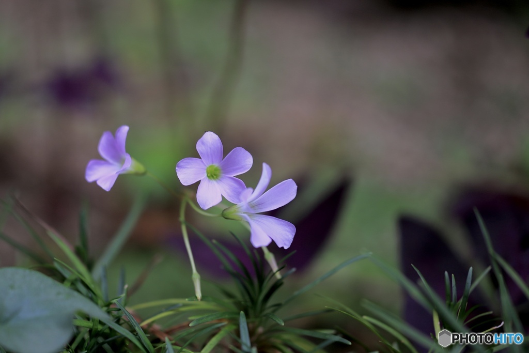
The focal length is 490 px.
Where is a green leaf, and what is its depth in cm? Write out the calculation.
Pixel: (503, 291)
Opposite edges: (475, 208), (519, 350)
Apparent span = √((519 - 475)² + (350 - 208)²) = 149 px
Real span ≈ 4.8 cm
Depth = focal length · real span / apparent span = 490 · 4.8 / 149 = 15.8 cm
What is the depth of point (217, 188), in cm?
16.9
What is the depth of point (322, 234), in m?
0.264
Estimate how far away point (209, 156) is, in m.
0.172
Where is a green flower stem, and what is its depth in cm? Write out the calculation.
Pixel: (188, 248)
Opposite edges: (182, 198), (199, 300)
Apparent span = √((199 - 182)² + (300 - 198)²) = 103 px
Real span ≈ 3.9 cm
Depth = focal length · real span / apparent span = 490 · 3.9 / 103 = 18.6 cm
